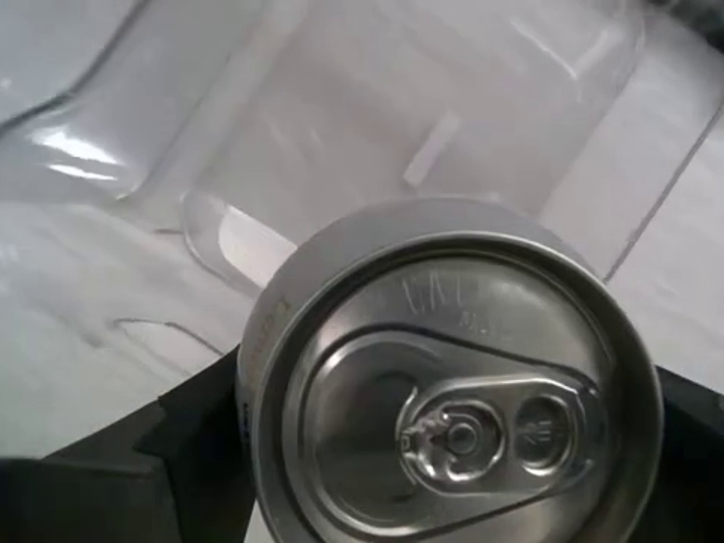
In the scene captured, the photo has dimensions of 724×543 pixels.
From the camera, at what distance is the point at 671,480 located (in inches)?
2.71

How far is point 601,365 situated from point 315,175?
195 millimetres

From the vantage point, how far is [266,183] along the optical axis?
0.25 m

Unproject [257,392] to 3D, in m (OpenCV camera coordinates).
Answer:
(-0.014, 0.017, 0.068)

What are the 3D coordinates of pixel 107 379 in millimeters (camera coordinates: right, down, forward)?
(-128, 54, 251)

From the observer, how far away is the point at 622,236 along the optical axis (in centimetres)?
25.1

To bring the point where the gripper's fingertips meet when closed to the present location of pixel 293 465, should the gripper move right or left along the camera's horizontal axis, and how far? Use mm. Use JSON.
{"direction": "left", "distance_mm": 23}

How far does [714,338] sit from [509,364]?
250 mm

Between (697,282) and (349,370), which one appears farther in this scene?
(697,282)

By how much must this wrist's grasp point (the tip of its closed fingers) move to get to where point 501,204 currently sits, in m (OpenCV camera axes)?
(0.057, -0.053, 0.141)

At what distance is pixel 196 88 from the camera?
0.804 feet

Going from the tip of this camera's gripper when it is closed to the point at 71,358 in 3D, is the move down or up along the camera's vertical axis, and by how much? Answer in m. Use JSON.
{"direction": "down", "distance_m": 0.025}

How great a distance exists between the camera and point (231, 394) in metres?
0.08

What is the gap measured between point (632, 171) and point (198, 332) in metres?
0.24

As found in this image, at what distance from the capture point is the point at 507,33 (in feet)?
0.81

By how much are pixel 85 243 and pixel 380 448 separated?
0.754 ft

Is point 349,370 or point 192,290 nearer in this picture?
point 349,370

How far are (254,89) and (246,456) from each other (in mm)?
205

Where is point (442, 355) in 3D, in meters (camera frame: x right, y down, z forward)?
(0.011, 0.012, 0.070)

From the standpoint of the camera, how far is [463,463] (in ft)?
0.23

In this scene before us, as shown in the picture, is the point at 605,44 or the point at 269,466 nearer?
the point at 269,466

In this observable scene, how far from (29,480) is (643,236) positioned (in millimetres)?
276

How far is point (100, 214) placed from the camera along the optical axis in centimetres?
24.7

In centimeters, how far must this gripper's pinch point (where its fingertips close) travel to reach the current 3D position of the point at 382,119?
16.8

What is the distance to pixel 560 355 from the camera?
0.07m
